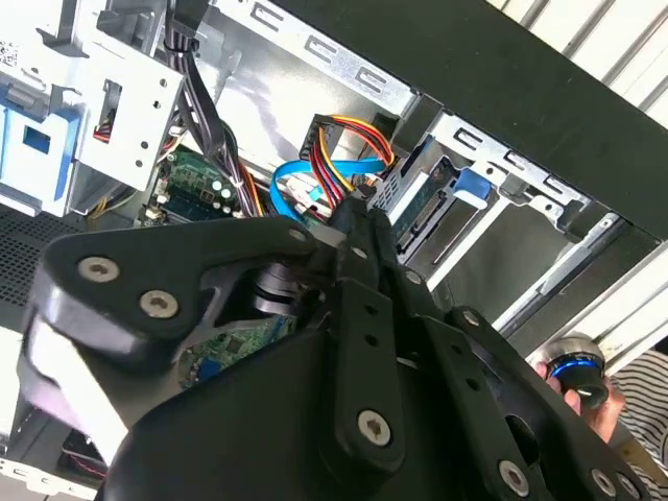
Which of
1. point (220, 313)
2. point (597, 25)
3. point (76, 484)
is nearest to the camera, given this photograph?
point (220, 313)

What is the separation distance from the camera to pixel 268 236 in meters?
0.106

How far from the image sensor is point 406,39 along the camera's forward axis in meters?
0.147

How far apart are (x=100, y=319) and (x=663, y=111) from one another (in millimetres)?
415

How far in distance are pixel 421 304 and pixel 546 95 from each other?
0.325 ft

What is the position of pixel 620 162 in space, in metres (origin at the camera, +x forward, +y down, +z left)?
(0.166, -0.035, -0.117)

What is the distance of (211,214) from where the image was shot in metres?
0.356

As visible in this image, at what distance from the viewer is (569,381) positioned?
1.399ft

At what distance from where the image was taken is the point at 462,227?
21.0 cm

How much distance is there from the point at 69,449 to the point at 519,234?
1.247ft

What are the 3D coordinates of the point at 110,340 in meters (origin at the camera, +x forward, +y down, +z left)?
(0.065, 0.015, 0.035)

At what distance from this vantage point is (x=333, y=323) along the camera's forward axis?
8.7 centimetres

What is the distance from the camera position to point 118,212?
382 mm

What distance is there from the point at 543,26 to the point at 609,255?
199 millimetres

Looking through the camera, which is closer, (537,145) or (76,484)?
(537,145)

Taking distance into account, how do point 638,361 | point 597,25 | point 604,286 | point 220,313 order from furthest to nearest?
point 638,361 > point 597,25 > point 604,286 > point 220,313

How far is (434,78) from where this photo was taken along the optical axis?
6.03 inches

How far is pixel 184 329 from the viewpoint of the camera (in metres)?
0.069

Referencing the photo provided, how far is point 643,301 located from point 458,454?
45.9 cm

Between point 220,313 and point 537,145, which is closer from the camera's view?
point 220,313

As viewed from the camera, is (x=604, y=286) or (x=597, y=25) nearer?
(x=604, y=286)

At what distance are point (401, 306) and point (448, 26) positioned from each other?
0.101m

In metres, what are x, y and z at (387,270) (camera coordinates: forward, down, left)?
(0.130, 0.007, -0.017)
